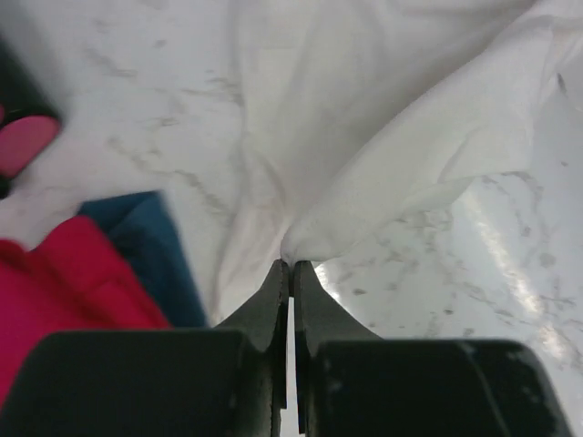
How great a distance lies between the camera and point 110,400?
0.030 meters

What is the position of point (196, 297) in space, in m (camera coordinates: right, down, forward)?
(-0.102, 0.079, 0.364)

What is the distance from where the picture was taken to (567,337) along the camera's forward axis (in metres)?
0.311

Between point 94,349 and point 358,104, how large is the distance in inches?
13.14

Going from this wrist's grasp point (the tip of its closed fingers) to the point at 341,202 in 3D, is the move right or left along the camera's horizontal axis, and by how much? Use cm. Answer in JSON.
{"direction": "right", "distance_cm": 2.5}

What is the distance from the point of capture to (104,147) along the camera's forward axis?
383mm

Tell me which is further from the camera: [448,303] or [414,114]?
[448,303]

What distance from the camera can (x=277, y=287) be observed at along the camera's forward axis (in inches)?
4.26

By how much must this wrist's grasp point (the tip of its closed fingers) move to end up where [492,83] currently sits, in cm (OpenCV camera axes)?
(11.7, -9.9, 5.8)

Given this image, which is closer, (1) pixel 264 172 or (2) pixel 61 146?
(1) pixel 264 172

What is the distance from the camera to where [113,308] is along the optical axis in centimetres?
28.3

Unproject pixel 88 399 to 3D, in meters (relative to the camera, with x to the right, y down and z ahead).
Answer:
(-0.018, 0.015, 0.030)

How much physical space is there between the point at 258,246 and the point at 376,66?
0.206 meters

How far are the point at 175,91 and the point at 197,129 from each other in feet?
0.154

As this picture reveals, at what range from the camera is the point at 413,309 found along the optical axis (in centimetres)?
33.3

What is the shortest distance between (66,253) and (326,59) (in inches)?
11.31

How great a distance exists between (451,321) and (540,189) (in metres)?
0.141

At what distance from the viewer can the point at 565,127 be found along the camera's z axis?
1.003 ft

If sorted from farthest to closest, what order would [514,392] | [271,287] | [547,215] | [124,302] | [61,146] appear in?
[61,146] → [547,215] → [124,302] → [271,287] → [514,392]

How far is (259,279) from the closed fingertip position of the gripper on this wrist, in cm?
21.6

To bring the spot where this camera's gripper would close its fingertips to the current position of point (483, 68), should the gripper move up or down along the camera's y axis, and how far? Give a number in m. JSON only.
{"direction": "up", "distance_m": 0.104}

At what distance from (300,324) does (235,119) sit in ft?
1.011

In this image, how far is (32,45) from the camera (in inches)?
15.56

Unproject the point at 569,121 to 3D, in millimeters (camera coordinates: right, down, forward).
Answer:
(236, -85, 305)

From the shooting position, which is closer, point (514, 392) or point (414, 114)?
point (514, 392)

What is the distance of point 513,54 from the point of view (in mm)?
207

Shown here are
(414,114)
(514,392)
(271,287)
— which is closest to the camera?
(514,392)
